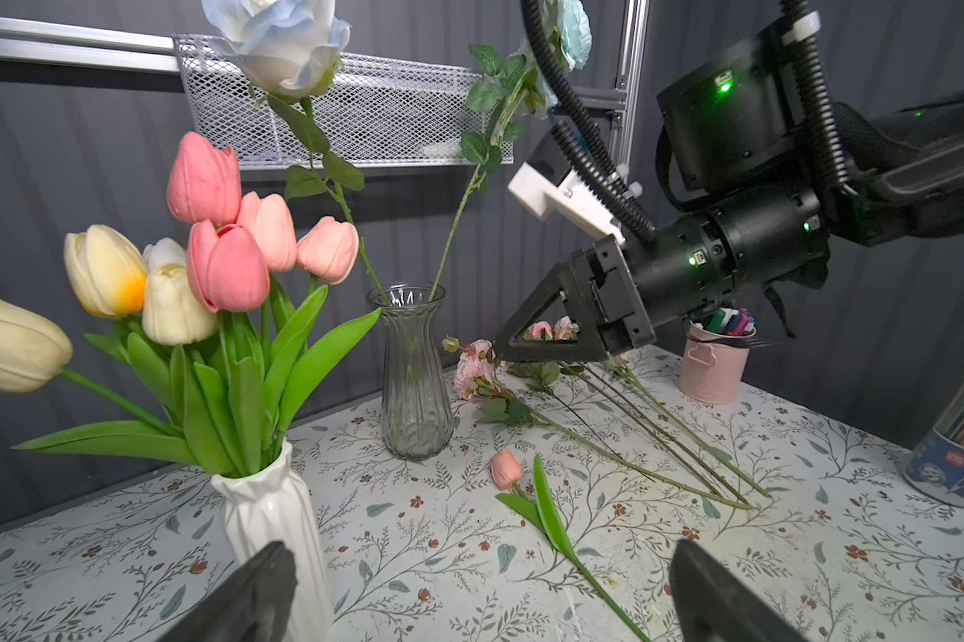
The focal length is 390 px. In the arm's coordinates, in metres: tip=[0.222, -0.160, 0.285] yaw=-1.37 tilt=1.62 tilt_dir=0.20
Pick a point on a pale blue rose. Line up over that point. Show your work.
Pale blue rose: pixel (285, 36)
Spot straight below the gripper: below the picture
Gap right in the picture ≈ -0.101 m
Gap up in the picture ≈ 0.190 m
Picture right, in the arm's axes = (cos(yaw), sin(yaw)) = (cos(-1.37), sin(-1.37)) = (0.199, -0.980)
Picture up, in the arm's axes = (-sin(yaw), cos(yaw)) = (0.980, 0.199)
Move = gap right × picture right + gap up × picture up = -0.101 × (0.199, -0.980) + 0.190 × (0.980, 0.199) = (0.166, 0.137) m
Goal = tip + move = (0.222, -0.160) + (0.166, 0.137) = (0.388, -0.023) m
Length of the move = √(0.166² + 0.137²) = 0.215 m
Lined up to begin with (within 0.02 m)? 0.215 ≥ 0.02, so no
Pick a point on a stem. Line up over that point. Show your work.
Stem: pixel (71, 375)
Spot straight below the gripper: below the picture
Gap right in the picture ≈ -0.205 m
Gap up in the picture ≈ 0.104 m
Picture right, in the arm's axes = (cos(yaw), sin(yaw)) = (cos(-1.37), sin(-1.37)) = (0.199, -0.980)
Picture up, in the arm's axes = (-sin(yaw), cos(yaw)) = (0.980, 0.199)
Move = gap right × picture right + gap up × picture up = -0.205 × (0.199, -0.980) + 0.104 × (0.980, 0.199) = (0.061, 0.222) m
Goal = tip + move = (0.222, -0.160) + (0.061, 0.222) = (0.283, 0.062) m
Length of the move = √(0.061² + 0.222²) = 0.230 m
Lined up to begin with (within 0.02 m)? 0.230 ≥ 0.02, so no
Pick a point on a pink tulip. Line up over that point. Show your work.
Pink tulip: pixel (205, 179)
Spot straight below the gripper: below the picture
Gap right in the picture ≈ -0.145 m
Gap up in the picture ≈ 0.156 m
Picture right, in the arm's axes = (cos(yaw), sin(yaw)) = (cos(-1.37), sin(-1.37)) = (0.199, -0.980)
Picture up, in the arm's axes = (-sin(yaw), cos(yaw)) = (0.980, 0.199)
Move = gap right × picture right + gap up × picture up = -0.145 × (0.199, -0.980) + 0.156 × (0.980, 0.199) = (0.124, 0.173) m
Goal = tip + move = (0.222, -0.160) + (0.124, 0.173) = (0.346, 0.013) m
Length of the move = √(0.124² + 0.173²) = 0.213 m
Lined up to begin with (within 0.02 m)? 0.213 ≥ 0.02, so no
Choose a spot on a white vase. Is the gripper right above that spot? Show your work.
White vase: pixel (270, 511)
Spot straight below the gripper: below the picture
Gap right in the picture ≈ -0.149 m
Gap up in the picture ≈ 0.133 m
Picture right, in the arm's axes = (cos(yaw), sin(yaw)) = (cos(-1.37), sin(-1.37)) = (0.199, -0.980)
Picture up, in the arm's axes = (-sin(yaw), cos(yaw)) = (0.980, 0.199)
Move = gap right × picture right + gap up × picture up = -0.149 × (0.199, -0.980) + 0.133 × (0.980, 0.199) = (0.101, 0.172) m
Goal = tip + move = (0.222, -0.160) + (0.101, 0.172) = (0.323, 0.012) m
Length of the move = √(0.101² + 0.172²) = 0.199 m
Lined up (within 0.02 m)? 0.199 ≥ 0.02, so no
